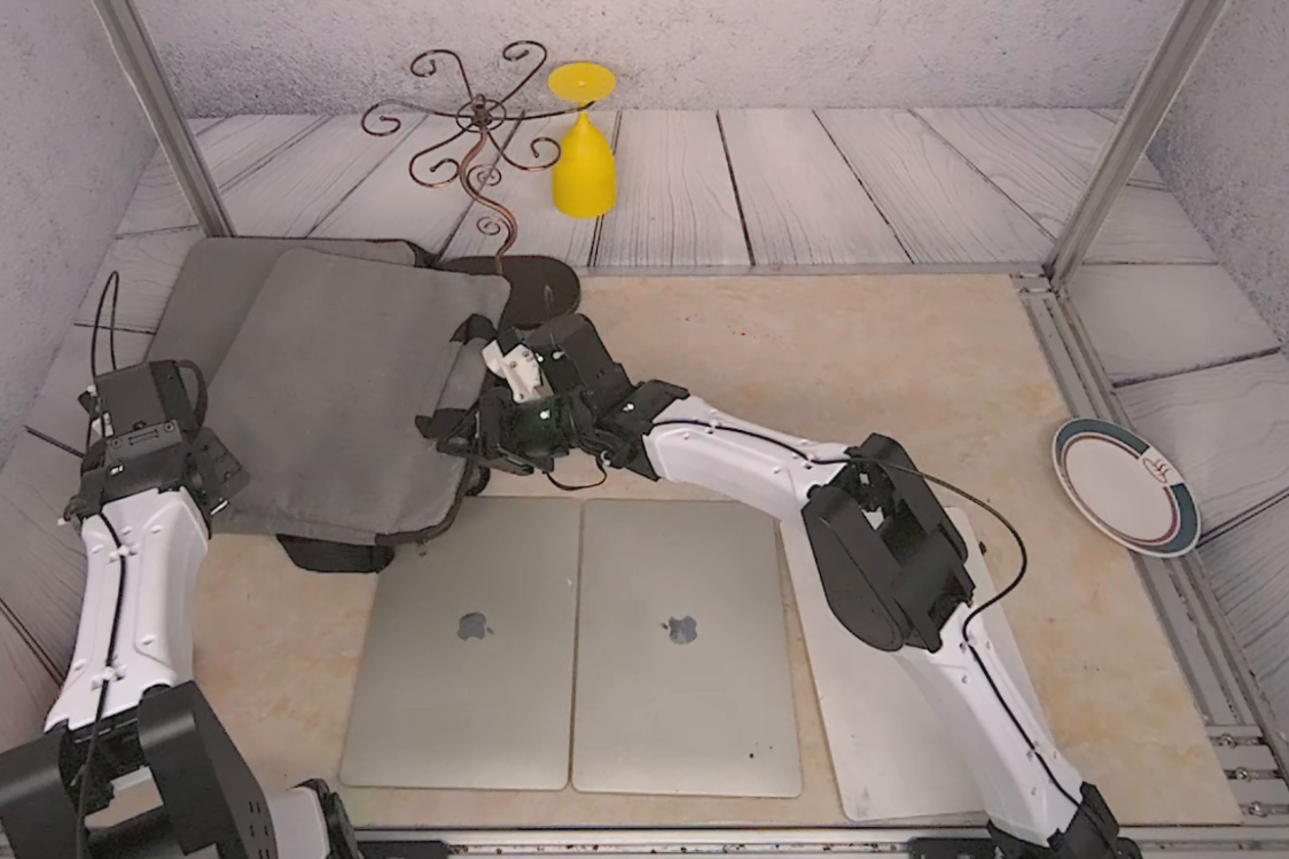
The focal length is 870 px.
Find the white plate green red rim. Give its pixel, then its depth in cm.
(1126, 487), 102.2 cm
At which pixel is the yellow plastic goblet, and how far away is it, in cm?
(583, 164), 101.0 cm
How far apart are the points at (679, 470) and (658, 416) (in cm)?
4.8
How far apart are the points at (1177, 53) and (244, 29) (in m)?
1.06
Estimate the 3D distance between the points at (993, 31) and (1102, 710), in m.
0.74
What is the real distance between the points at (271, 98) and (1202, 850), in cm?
124.3
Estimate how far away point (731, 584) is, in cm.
92.8
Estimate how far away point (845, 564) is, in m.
0.57
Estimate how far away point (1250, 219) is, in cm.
91.5
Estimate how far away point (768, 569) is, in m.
0.94
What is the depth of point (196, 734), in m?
0.41
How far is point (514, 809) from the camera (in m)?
0.80
